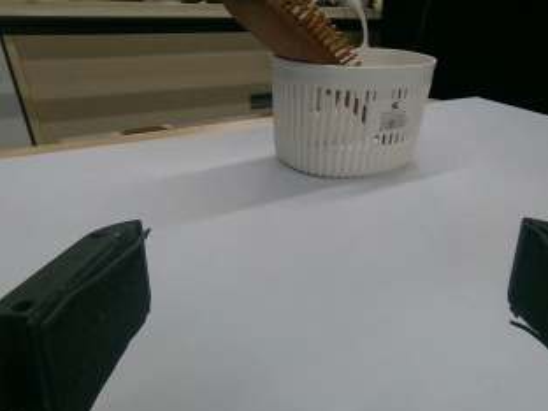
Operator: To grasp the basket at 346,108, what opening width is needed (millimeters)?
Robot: I'd estimate 97 millimeters.
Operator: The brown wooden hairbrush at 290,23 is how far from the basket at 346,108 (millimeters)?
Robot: That's roughly 80 millimeters.
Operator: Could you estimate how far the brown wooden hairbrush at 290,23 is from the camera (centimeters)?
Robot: Looks like 28.2 centimeters.
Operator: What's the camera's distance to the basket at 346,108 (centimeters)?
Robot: 32.0 centimeters.
